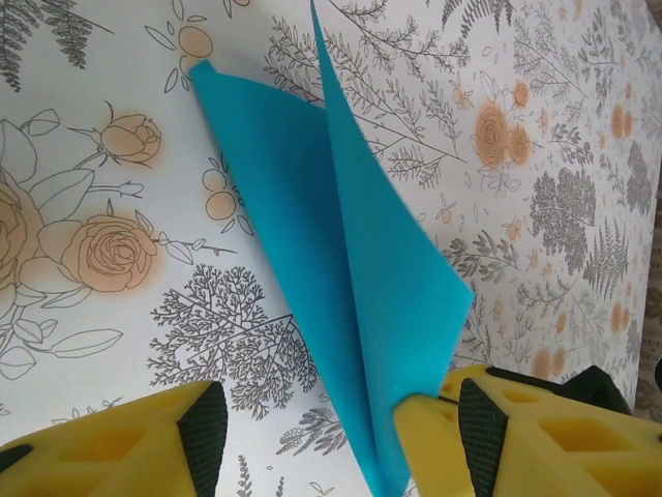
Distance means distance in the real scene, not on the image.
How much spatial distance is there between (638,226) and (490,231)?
0.391 meters

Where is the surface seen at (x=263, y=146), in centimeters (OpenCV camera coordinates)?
(-2.8, -4.1, 16.0)

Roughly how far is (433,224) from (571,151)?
0.738 feet

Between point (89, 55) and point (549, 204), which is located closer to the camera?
point (89, 55)

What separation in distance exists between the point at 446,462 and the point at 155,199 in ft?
0.442

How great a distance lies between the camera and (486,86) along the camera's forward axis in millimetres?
279

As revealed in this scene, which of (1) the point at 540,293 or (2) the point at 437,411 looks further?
(1) the point at 540,293

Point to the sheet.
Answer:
[353, 270]

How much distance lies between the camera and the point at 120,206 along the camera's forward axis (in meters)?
0.137

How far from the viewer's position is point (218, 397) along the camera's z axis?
9.0 cm

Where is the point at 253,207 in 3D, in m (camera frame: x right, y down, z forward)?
(-0.032, -0.017, 0.162)

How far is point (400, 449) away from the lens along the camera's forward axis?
15.9 cm

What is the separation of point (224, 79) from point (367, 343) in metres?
0.112

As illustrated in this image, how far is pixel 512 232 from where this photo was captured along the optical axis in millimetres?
316

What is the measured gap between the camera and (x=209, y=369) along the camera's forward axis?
0.161m

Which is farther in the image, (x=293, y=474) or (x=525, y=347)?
(x=525, y=347)

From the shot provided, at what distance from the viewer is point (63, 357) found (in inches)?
5.07

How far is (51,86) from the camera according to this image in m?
0.123
